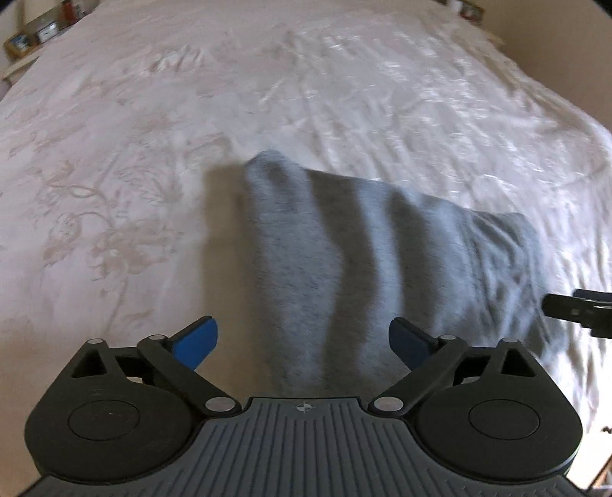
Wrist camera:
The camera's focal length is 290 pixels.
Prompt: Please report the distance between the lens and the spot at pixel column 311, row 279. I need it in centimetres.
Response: approx. 17.4 centimetres

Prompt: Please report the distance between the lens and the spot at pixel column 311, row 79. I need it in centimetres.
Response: approx. 31.8 centimetres

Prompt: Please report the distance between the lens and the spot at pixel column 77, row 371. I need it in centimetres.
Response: approx. 6.4 centimetres

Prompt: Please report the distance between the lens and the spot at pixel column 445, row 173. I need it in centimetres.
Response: approx. 27.9 centimetres

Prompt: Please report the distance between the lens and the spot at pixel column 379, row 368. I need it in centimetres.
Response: approx. 15.8 centimetres

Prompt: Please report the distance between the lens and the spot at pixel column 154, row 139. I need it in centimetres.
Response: approx. 24.7 centimetres

